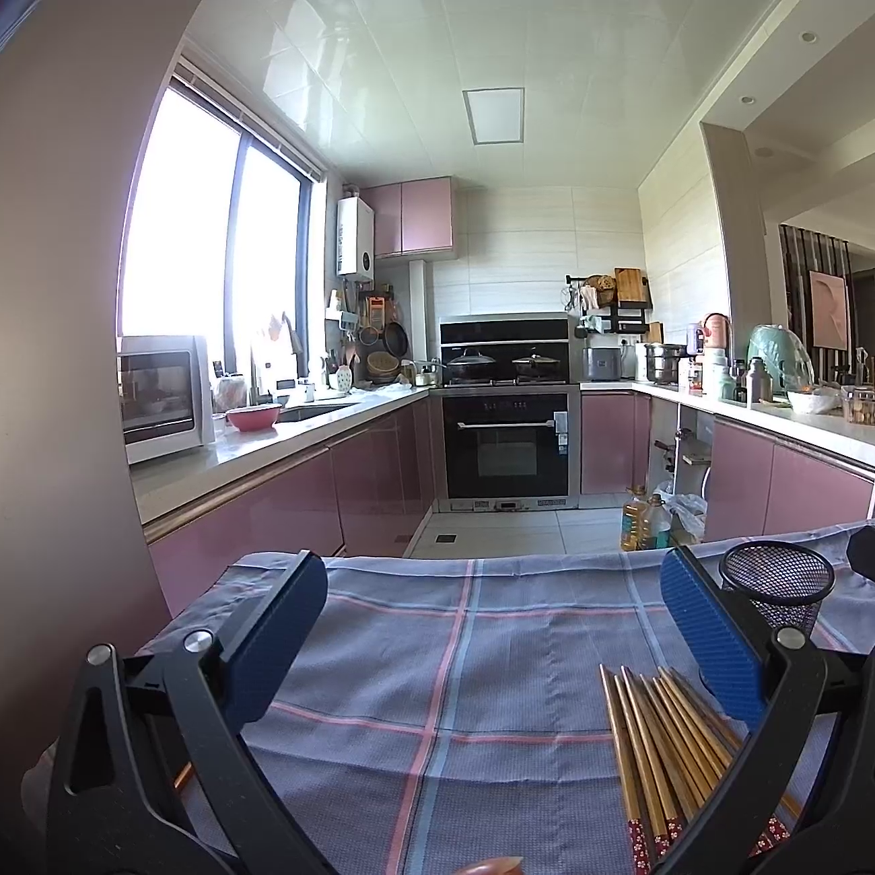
Input: Estimate the oven at pixel (509, 441)'s real width, not how big it looks in the image. Tell me briefly.
Output: Roughly 0.82 meters.
Input: What's the distance between the blue-grey cloth at pixel (434, 730) and the oven at pixel (509, 441)? Tell me briefly.
Output: Best guess: 2.28 meters.
